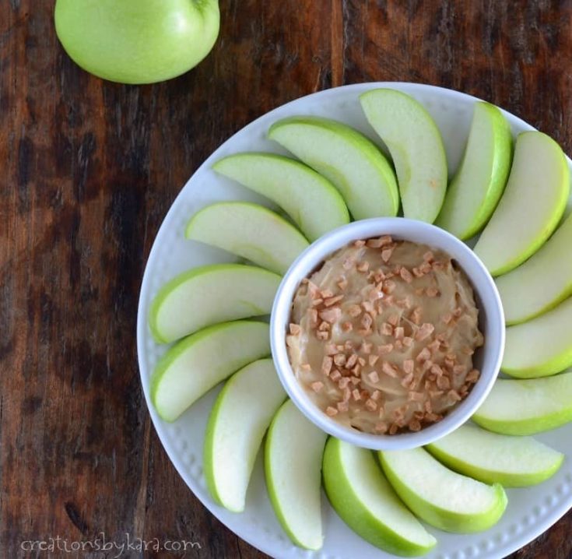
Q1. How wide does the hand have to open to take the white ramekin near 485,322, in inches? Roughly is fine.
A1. 4

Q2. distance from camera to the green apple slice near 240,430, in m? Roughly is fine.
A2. 0.53

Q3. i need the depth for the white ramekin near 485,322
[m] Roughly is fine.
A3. 0.51

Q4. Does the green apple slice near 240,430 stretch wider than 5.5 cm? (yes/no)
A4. No

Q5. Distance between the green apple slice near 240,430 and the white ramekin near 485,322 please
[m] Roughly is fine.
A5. 0.12

